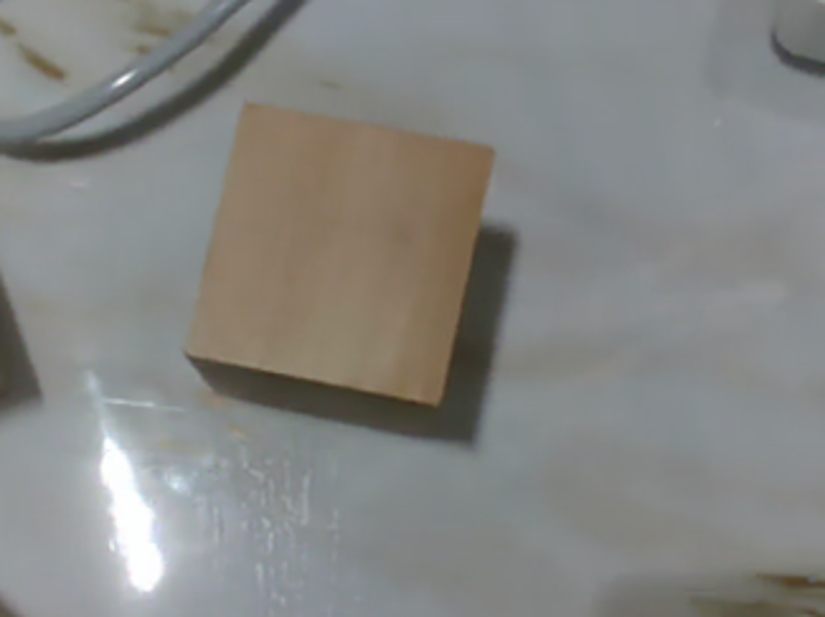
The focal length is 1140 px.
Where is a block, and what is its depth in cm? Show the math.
Location: (351, 209)
Edges: (314, 378), (367, 125)
Size in pixels = √((367 − 314)² + (378 − 125)²) = 258 px
Real size ≈ 5.9 cm
Depth = focal length × real size / size in pixels = 1140 × 5.9 / 258 = 26.1 cm
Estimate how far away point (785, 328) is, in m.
0.31
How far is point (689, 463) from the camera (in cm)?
30.1
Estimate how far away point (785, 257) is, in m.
0.31
